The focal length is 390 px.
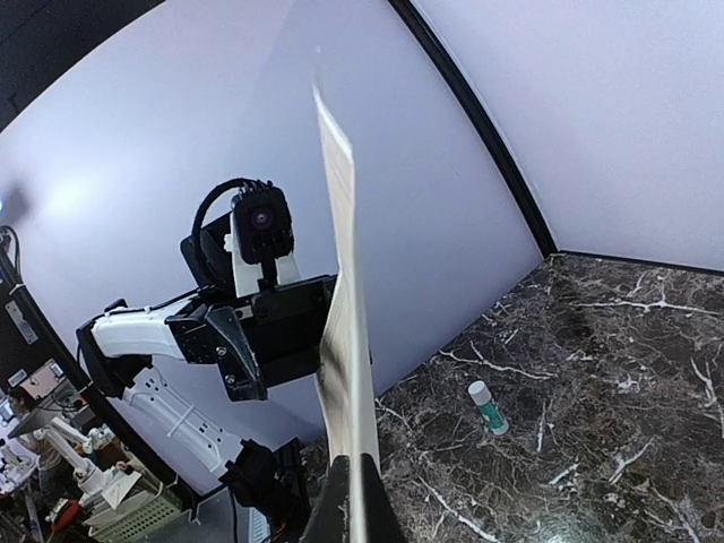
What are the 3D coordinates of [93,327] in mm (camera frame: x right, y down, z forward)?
(-353, 75, 447)

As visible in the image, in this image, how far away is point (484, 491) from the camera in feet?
1.328

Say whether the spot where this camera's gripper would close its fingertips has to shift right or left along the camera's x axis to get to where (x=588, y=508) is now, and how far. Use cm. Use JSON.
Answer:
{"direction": "right", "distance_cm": 24.4}

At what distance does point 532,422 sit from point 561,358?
0.124m

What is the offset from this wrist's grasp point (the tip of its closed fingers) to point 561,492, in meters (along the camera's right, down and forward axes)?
(0.230, 0.189, 0.242)

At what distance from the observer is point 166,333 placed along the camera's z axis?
0.388 m

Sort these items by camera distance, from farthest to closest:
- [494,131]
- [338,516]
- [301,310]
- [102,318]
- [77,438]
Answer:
[77,438], [494,131], [102,318], [301,310], [338,516]

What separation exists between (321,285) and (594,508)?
0.355 metres

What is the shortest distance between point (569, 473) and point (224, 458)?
45.7 centimetres

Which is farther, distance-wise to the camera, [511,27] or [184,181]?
[184,181]

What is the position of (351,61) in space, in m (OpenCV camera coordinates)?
(0.000, -0.431, 0.714)

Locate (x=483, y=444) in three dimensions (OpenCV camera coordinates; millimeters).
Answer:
(182, 235, 477)

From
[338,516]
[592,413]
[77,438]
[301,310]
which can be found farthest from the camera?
[77,438]

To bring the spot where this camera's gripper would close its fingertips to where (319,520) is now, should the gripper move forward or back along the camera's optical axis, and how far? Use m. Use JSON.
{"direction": "back", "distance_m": 0.030}

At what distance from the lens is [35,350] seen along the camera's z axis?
0.691 metres

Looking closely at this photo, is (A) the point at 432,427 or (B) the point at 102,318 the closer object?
(B) the point at 102,318

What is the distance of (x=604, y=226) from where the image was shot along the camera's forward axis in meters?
0.637

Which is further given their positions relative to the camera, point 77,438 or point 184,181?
point 77,438

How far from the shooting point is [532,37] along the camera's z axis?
0.521 metres

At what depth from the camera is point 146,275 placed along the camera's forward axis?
66.5 centimetres

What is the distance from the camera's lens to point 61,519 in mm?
1761

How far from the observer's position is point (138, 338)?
419 millimetres

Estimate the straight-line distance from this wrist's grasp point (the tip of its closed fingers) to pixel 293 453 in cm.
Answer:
71.6

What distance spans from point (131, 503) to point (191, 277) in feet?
1.776

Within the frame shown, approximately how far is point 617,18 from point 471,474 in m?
0.644

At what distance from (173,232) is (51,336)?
1.141ft

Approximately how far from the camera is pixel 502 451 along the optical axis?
0.444 metres
